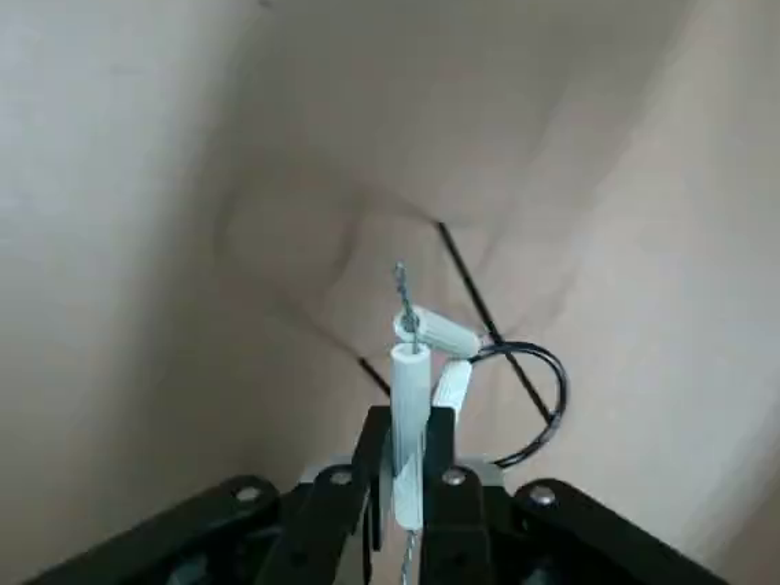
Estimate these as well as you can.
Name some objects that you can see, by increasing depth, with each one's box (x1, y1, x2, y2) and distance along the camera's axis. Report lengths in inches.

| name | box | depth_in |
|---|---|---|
| black cable | [435, 221, 552, 423] | 16.1 |
| black cable | [470, 341, 570, 470] | 17.7 |

